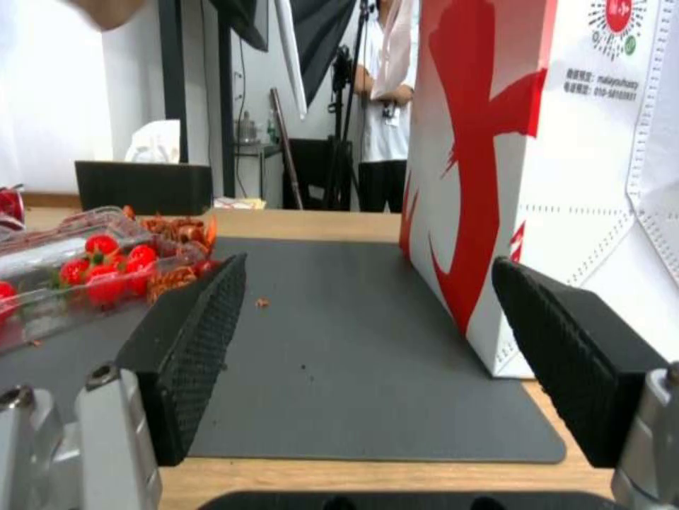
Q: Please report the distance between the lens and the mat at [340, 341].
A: 29.6 cm
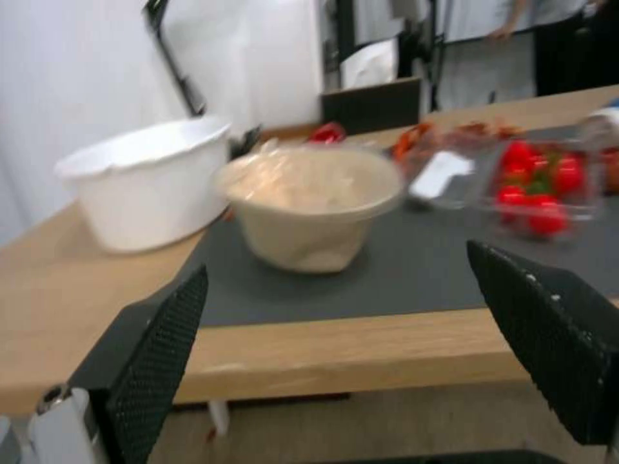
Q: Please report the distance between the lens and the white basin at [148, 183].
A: 36.9 cm
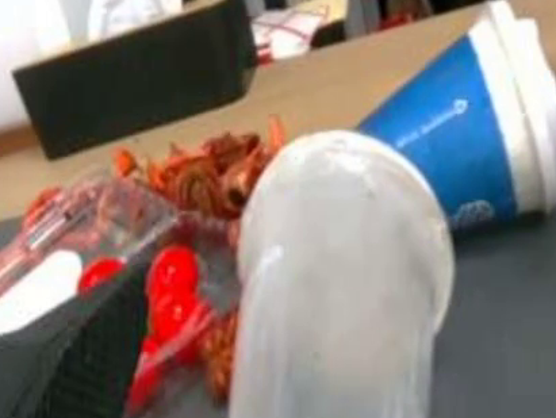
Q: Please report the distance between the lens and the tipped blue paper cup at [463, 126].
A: 32.1 cm
